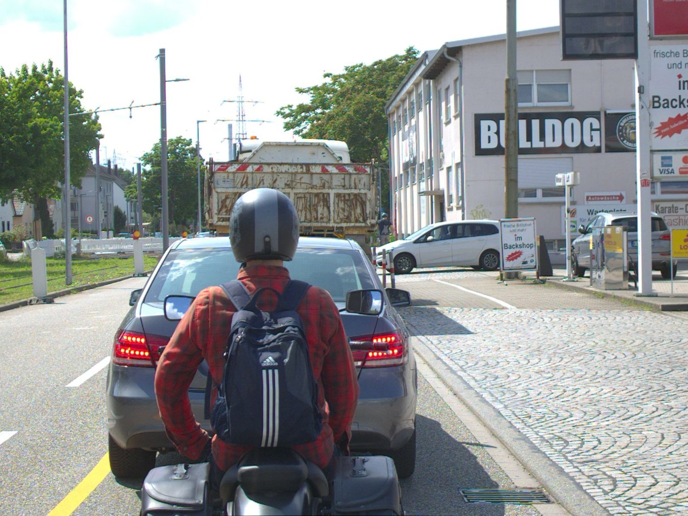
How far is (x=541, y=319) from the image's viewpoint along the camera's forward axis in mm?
22473

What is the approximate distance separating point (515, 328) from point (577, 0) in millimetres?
7177

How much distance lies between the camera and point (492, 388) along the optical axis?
14.0 meters

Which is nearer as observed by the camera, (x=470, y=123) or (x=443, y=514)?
(x=443, y=514)

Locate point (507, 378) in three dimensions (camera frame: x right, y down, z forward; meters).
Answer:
(1.61, 1.18, 14.54)

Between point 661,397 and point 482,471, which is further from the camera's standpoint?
point 661,397

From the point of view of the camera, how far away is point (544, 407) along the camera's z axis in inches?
478

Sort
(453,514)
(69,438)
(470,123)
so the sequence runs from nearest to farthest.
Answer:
(453,514) → (69,438) → (470,123)

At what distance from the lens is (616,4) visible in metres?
25.5

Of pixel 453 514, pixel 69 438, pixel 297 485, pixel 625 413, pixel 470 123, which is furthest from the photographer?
pixel 470 123

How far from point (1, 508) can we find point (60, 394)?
5.35 meters

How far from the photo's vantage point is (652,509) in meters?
7.98

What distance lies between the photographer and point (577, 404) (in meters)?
12.4

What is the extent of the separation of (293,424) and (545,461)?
5332 millimetres

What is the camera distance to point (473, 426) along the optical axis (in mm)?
11571

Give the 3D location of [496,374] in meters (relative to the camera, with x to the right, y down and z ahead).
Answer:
(1.54, 1.17, 14.93)

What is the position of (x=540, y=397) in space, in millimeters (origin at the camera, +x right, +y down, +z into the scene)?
(1731, 1222, 12986)

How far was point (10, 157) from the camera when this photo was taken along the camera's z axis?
72.7 m

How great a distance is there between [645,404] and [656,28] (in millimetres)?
14726

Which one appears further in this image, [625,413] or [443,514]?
[625,413]

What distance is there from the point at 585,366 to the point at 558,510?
709 centimetres

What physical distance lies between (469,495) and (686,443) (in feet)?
7.22

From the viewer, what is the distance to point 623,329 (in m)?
19.9
